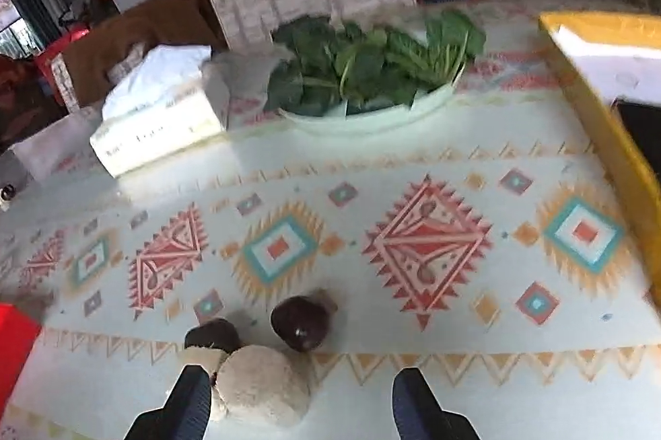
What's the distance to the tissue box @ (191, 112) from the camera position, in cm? 36.6 cm
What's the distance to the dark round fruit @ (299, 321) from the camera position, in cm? 19.1 cm
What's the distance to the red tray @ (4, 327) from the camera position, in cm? 26.3 cm
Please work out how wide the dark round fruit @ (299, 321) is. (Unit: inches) 1.0 in
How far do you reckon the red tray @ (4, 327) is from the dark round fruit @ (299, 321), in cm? 24.4 cm
